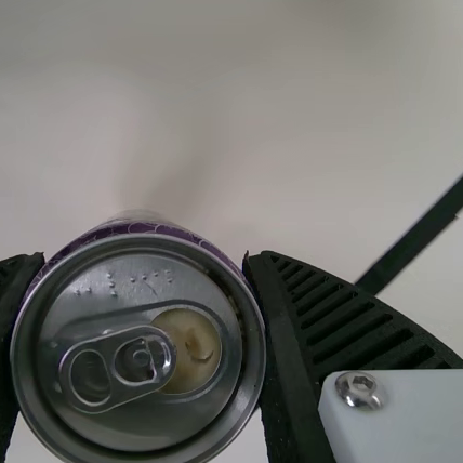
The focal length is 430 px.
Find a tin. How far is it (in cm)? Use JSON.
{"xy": [139, 341], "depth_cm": 8.9}
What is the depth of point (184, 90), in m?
0.294
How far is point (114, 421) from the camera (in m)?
0.092
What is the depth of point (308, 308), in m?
0.094
